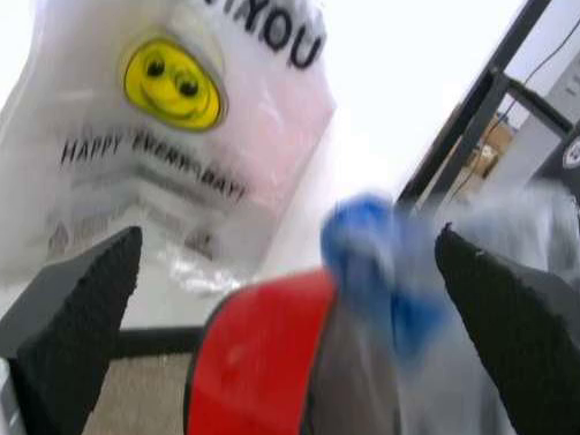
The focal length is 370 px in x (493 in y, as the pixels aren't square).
When you look at this photo, can you tell me which of the two, the point at x=261, y=160 or the point at x=1, y=55, is positioned farther away from the camera that took it? Answer in a sentence.
Ranking the point at x=261, y=160 and the point at x=1, y=55 by depth, the farther comes out as the point at x=261, y=160.

Is the point at x=306, y=17 in front of the point at x=269, y=201, as seen from the camera? Yes or no?
yes

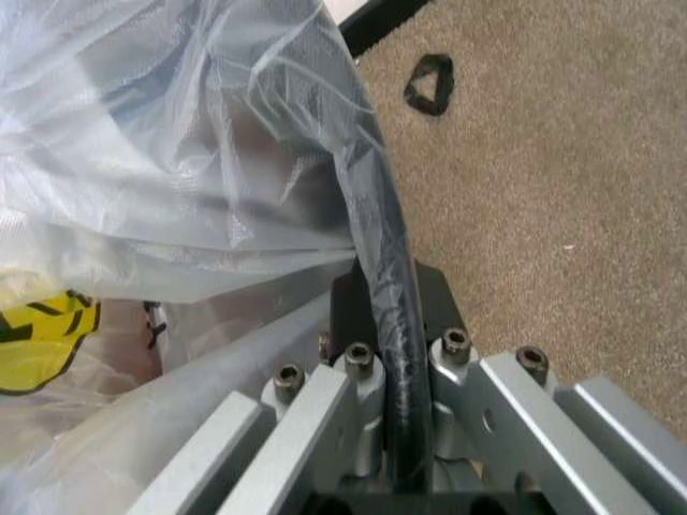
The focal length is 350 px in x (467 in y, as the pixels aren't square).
When you look at this photo, can you tell me which of the two, the point at x=147, y=195 or the point at x=592, y=52, is positioned farther away from the camera that took it? Answer in a sentence.
Ranking the point at x=147, y=195 and the point at x=592, y=52 by depth, the farther comes out as the point at x=592, y=52.

Is the point at x=210, y=236 in front of the point at x=586, y=48, as seen from the camera? Yes or no?
yes

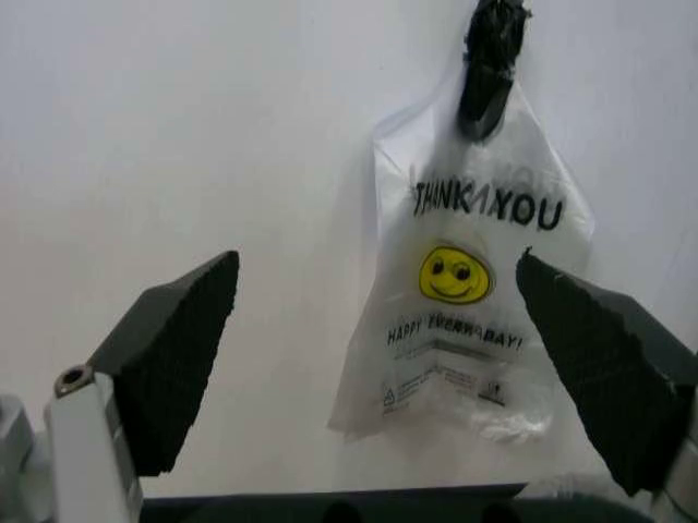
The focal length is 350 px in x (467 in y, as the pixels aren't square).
When you look at this photo, can you tell me which of the two, the point at x=555, y=449 or the bag at x=469, y=294, is positioned farther away from the camera that took it? Answer in a sentence.
Ranking the point at x=555, y=449 and the bag at x=469, y=294 by depth, the farther comes out as the point at x=555, y=449.

Is the point at x=473, y=471 in front of the point at x=663, y=173, as seen from the camera? Yes or no?
no

